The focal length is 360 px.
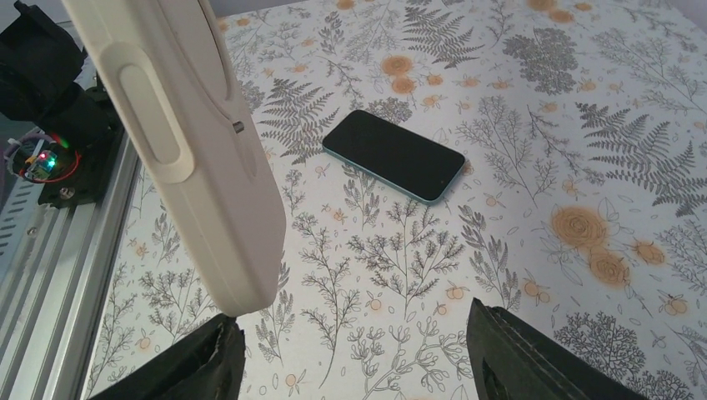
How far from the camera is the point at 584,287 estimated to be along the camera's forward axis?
292 millimetres

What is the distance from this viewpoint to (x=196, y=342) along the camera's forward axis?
0.245 feet

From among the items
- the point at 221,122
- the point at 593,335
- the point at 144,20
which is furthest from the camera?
the point at 593,335

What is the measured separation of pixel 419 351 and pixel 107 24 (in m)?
0.28

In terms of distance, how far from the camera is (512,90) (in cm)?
42.1

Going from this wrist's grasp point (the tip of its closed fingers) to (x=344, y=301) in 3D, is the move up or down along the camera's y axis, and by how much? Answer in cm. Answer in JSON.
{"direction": "down", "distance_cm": 5.1}

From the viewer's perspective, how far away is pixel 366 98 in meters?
0.44

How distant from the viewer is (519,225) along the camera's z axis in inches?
12.91

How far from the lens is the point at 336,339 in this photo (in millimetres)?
293

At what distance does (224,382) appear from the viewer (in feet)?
0.28

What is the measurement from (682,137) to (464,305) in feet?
0.95

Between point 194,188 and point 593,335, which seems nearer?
point 194,188

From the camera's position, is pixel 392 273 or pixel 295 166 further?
pixel 295 166

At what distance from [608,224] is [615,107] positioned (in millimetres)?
155

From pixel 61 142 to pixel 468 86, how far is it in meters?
0.49

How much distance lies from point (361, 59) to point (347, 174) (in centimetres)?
19.2

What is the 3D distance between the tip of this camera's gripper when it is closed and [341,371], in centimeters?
20.9

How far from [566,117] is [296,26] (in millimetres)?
397

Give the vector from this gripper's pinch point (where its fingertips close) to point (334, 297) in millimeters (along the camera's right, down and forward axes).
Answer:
(-20, 48, 217)

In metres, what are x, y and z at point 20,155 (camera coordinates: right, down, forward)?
(-0.412, -0.059, 0.436)

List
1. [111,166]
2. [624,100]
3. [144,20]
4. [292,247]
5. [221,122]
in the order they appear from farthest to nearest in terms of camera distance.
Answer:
[111,166] > [624,100] > [292,247] > [221,122] > [144,20]

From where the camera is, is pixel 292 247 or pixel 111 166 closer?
pixel 292 247

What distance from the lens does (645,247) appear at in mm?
304

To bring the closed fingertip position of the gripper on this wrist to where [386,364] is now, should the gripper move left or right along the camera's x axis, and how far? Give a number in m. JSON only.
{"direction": "right", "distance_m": 0.023}

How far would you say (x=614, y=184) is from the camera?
13.35 inches

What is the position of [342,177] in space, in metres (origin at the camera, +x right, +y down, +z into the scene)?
(-0.014, -0.027, 0.380)

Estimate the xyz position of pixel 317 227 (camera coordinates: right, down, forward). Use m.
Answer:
(-0.037, 0.023, 0.352)
